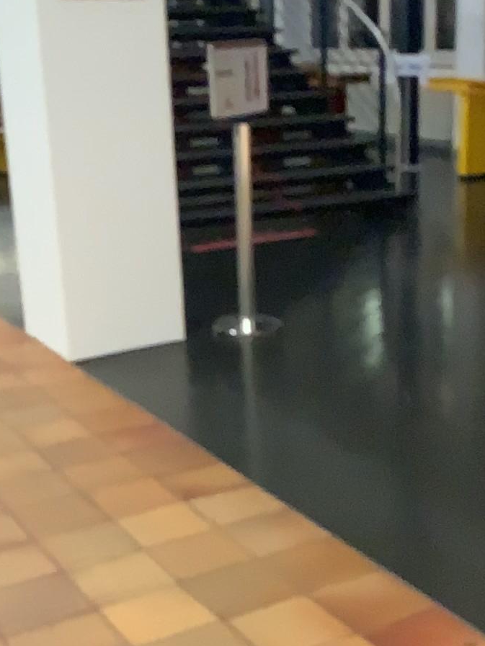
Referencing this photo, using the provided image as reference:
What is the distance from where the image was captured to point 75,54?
16.3ft

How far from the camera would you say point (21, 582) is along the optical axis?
3.12 meters

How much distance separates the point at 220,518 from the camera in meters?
3.48

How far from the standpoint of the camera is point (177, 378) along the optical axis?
4.95 m

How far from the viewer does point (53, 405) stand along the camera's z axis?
180 inches

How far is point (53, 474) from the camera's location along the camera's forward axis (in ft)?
12.7

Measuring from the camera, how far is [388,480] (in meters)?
3.70

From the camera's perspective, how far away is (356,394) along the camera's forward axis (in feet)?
15.0

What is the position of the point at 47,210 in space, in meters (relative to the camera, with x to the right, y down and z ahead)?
(-0.86, -0.49, 5.04)

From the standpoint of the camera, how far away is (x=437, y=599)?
293 centimetres
